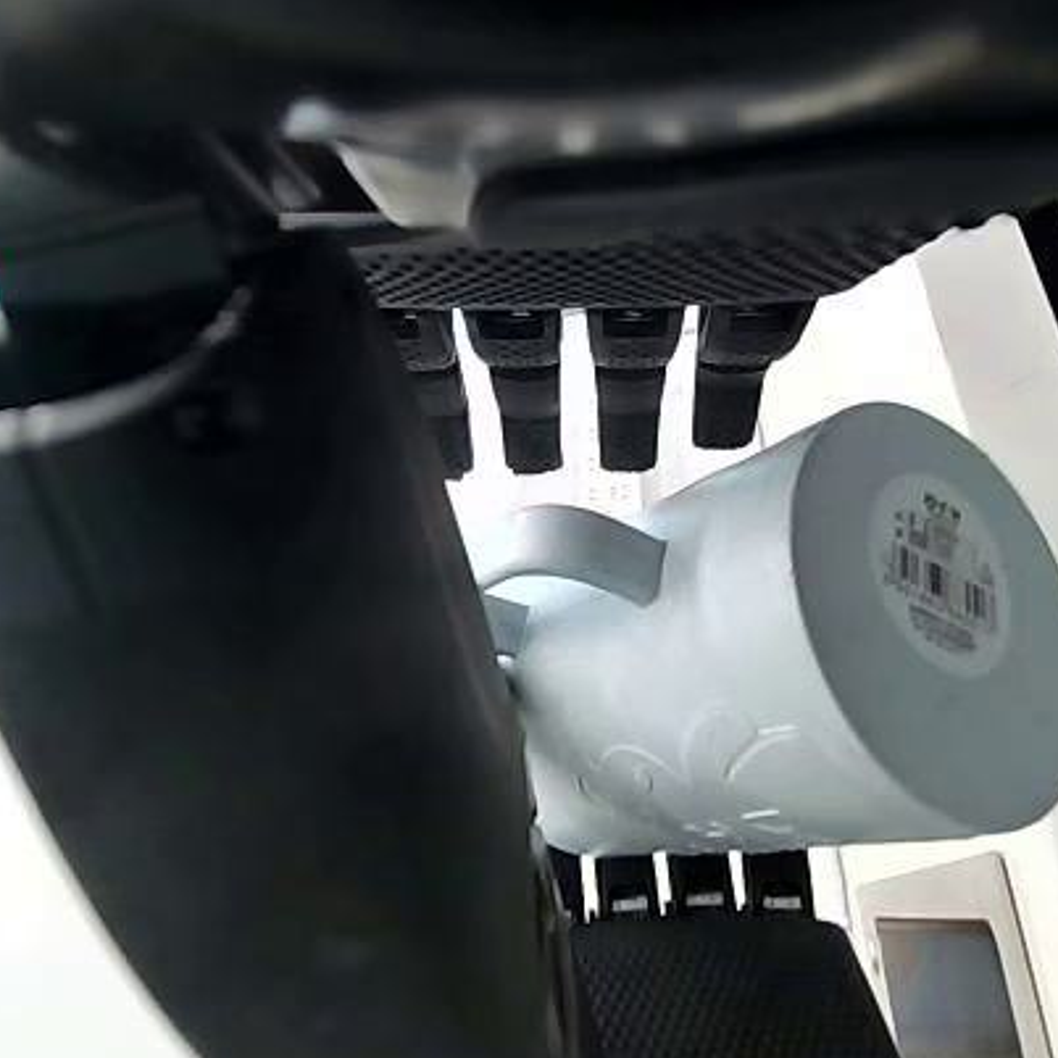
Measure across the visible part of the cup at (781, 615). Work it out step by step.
Physical size ≈ 6.5 cm
Edges: (742, 462), (840, 844)
Size in the image = √((840 - 742)² + (844 - 462)²) = 394 px
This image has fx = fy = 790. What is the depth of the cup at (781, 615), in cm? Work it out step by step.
Depth = focal length × physical size / size in the image = 790 × 6.5 / 394 = 13.0 cm
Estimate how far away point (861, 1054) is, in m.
0.158
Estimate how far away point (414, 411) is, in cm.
6.7
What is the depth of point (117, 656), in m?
0.053
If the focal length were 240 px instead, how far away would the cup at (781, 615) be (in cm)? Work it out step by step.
Depth = focal length × physical size / size in the image = 240 × 6.5 / 394 = 4.0 cm
